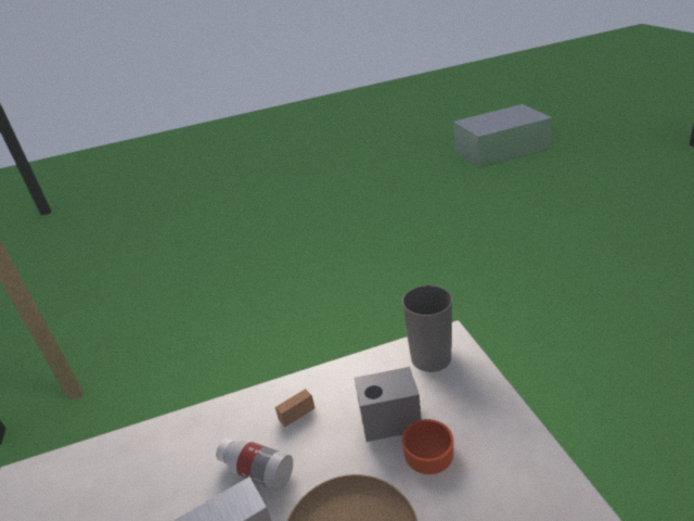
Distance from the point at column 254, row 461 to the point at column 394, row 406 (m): 0.194
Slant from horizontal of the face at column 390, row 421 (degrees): 90
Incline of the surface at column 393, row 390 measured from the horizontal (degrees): 0
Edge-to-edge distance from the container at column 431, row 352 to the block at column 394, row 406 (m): 0.060
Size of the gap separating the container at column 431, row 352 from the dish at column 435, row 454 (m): 0.114
